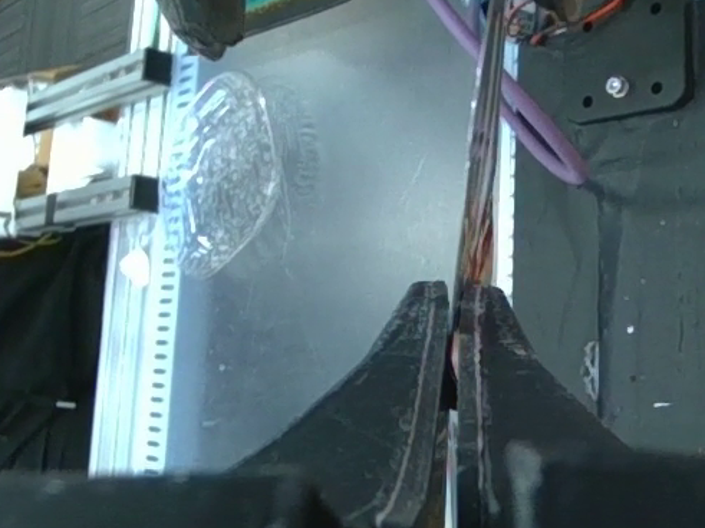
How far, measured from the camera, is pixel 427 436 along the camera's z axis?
0.273 feet

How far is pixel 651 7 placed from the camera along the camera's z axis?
0.43 meters

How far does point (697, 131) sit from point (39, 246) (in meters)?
0.85

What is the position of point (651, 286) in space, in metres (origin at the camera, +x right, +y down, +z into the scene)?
(0.141, 0.010, 0.427)

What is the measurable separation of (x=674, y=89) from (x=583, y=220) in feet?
0.26

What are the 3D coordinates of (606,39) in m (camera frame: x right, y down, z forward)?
(0.129, -0.114, 0.451)

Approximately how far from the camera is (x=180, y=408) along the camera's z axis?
29.50 inches

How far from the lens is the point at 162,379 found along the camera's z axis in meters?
0.77

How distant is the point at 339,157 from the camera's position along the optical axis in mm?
620

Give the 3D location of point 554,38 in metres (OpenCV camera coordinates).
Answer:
(0.109, -0.121, 0.480)

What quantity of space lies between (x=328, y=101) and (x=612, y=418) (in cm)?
30.2

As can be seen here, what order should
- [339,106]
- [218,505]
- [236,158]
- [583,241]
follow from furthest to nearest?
[236,158] → [339,106] → [583,241] → [218,505]

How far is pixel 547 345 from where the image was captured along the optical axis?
0.47 metres

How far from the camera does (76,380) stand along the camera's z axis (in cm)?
109.3

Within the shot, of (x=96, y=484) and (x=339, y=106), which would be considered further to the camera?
(x=339, y=106)

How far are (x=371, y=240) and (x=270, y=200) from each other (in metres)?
0.11

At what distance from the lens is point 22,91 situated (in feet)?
3.27

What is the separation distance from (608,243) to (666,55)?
95mm

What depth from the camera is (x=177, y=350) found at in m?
0.76

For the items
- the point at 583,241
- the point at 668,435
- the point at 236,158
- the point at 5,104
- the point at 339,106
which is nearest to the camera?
the point at 668,435

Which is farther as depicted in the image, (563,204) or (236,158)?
(236,158)

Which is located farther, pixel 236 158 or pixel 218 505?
pixel 236 158

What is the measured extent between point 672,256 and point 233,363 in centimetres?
37.1
